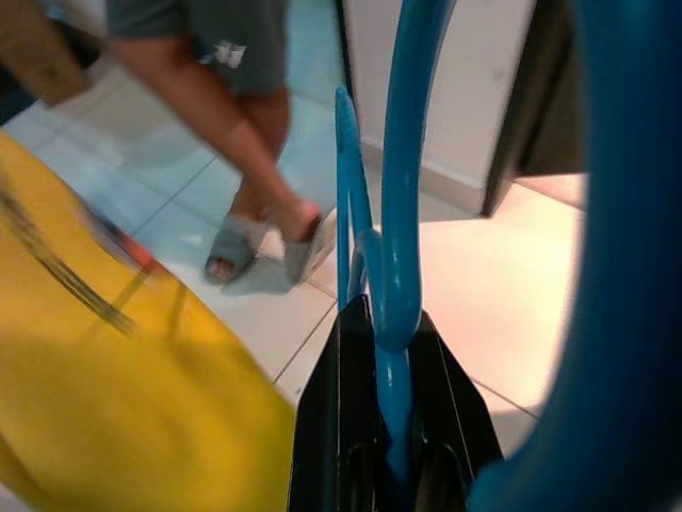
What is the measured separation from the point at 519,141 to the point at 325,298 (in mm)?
507

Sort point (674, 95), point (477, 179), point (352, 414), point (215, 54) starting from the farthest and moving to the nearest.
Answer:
point (477, 179) → point (215, 54) → point (352, 414) → point (674, 95)

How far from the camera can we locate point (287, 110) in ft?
2.71

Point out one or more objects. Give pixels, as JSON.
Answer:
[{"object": "hanger", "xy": [395, 245]}]

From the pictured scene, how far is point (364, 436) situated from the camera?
2.48 inches

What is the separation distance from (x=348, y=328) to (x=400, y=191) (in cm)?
2.8

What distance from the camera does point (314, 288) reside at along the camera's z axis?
37.03 inches

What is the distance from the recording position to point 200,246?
3.410 ft

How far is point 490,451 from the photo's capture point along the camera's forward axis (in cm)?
6.5

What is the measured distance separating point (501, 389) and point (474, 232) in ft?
1.09

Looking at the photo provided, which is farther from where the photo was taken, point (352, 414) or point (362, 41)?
point (362, 41)

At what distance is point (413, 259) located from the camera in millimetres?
69

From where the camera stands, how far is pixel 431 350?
78mm

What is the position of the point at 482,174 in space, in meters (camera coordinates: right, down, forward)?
(0.307, -0.164, 0.922)

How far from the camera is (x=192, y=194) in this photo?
1.12m

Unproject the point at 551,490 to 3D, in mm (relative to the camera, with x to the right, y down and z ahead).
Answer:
(29, 32, 58)

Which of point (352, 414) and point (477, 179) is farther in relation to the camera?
point (477, 179)

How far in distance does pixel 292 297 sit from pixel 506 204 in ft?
1.70
